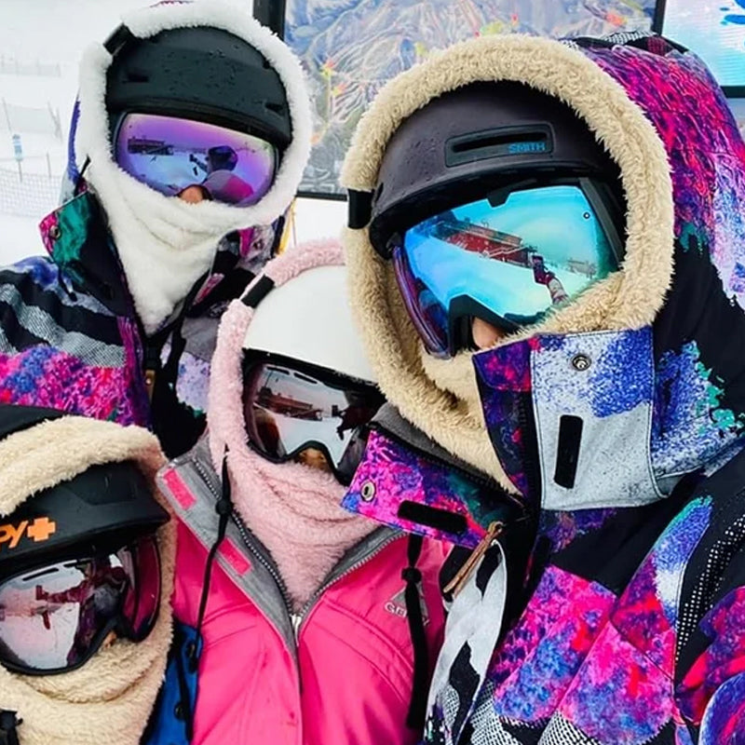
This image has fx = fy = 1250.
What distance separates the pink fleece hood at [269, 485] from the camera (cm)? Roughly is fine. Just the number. 131
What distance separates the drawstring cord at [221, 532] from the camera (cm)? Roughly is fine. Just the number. 129
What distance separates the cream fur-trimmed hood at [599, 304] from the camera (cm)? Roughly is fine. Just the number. 97
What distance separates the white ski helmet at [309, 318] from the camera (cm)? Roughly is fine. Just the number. 134
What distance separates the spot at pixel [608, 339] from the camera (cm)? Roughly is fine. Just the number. 96
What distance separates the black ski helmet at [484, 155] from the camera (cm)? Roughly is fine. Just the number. 101
